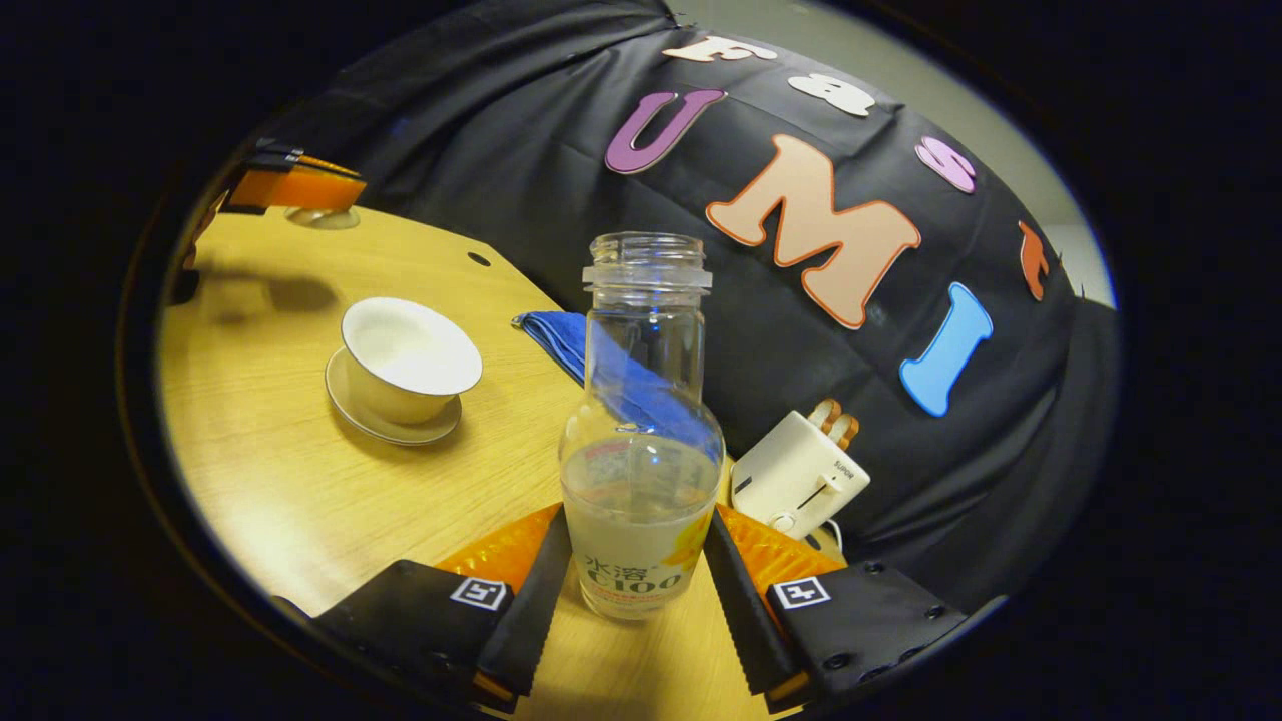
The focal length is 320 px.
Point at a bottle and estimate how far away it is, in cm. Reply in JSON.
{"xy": [643, 447], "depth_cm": 9.6}
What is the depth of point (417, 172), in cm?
57.2
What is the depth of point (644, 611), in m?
0.112
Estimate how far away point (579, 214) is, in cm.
60.4
